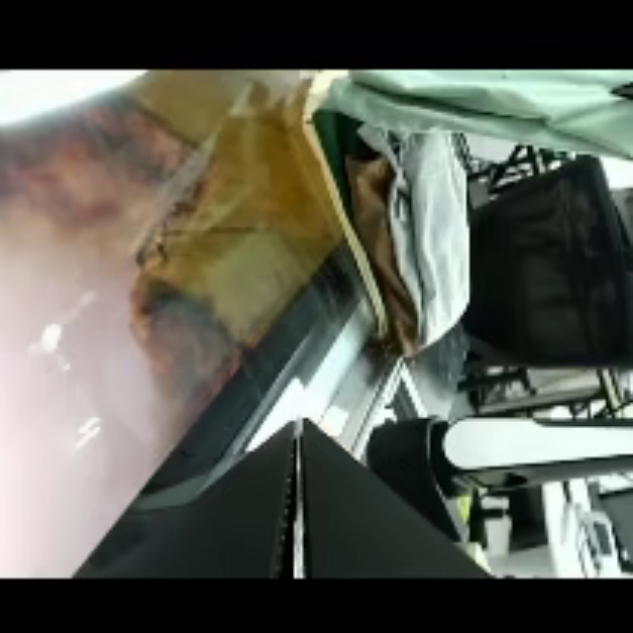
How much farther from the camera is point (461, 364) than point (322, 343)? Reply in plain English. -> The additional distance from the camera to point (461, 364), beyond point (322, 343), is 44.6 centimeters.
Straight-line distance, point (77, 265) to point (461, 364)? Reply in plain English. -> As the crow flies, point (77, 265) to point (461, 364) is 87.6 centimeters.
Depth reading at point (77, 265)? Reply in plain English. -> In this image, the depth of point (77, 265) is roughly 52.1 centimeters.
